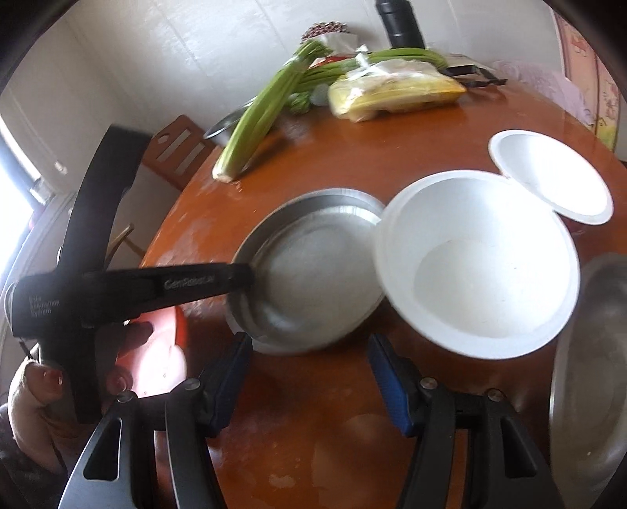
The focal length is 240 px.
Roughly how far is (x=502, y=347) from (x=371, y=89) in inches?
13.59

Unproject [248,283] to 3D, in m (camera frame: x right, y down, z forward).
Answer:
(-0.052, 0.008, 0.197)

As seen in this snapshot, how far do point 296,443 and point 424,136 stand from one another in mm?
331

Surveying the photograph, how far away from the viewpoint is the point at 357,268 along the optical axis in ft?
0.548

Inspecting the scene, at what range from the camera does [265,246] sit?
21.7 cm

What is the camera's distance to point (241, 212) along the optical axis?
0.942ft

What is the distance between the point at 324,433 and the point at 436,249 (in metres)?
0.135

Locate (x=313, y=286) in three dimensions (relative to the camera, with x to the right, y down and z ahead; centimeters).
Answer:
(0.2, 0.9, 17.7)

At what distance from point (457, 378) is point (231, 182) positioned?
38.4 centimetres

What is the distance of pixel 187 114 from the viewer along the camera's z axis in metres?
0.943

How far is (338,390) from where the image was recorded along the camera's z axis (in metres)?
0.132

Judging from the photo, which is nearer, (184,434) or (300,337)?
(184,434)

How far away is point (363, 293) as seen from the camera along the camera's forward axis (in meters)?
0.155

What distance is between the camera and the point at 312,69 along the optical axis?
1.204ft

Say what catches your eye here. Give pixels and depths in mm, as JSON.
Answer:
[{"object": "white bowl", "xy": [478, 266], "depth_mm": 126}]

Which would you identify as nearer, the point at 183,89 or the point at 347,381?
the point at 347,381

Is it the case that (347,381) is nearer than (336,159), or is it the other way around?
(347,381)

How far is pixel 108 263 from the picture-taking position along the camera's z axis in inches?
28.42
